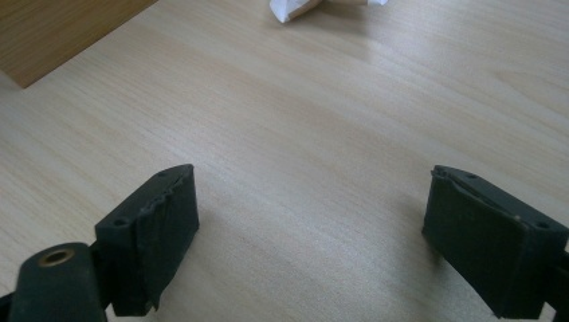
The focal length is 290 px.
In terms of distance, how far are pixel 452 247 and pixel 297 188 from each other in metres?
0.054

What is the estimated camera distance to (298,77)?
137 mm

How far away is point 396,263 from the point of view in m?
0.098

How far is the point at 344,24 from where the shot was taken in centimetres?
15.4

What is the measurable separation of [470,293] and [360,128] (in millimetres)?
70

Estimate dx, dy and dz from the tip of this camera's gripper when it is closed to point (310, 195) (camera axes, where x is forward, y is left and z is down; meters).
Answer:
(-0.003, -0.001, 0.004)

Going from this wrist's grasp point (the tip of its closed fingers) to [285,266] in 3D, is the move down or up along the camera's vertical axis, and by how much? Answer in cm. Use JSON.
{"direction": "down", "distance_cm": 2.7}

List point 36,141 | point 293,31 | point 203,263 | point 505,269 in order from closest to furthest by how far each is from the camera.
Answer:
point 505,269, point 203,263, point 36,141, point 293,31

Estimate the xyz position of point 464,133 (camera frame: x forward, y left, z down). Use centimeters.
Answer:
(12.3, -7.7, -1.2)

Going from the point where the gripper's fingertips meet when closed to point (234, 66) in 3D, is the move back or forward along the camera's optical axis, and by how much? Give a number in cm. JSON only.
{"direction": "forward", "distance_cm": 2.7}

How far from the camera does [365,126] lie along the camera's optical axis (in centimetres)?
12.4

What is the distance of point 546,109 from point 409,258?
0.098 m

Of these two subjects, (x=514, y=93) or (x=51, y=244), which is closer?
(x=51, y=244)

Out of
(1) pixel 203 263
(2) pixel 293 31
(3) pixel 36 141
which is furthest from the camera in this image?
(2) pixel 293 31

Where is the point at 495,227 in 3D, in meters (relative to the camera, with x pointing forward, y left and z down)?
(0.064, -0.047, 0.014)

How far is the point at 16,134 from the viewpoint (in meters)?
0.120

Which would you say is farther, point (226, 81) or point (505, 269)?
point (226, 81)

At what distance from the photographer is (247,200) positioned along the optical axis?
4.26 inches

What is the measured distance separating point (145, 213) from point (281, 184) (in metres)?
0.057

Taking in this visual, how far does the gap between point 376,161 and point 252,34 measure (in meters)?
0.091

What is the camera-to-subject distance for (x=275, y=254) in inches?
3.91

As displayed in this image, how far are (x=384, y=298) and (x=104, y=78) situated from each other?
0.149 metres

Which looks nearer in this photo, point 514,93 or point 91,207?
point 91,207

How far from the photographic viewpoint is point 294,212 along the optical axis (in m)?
0.106

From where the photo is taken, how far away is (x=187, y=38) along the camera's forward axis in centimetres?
14.8

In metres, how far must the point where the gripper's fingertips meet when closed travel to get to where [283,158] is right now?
0.014

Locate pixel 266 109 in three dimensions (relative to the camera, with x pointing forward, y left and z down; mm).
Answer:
(128, 7, -23)
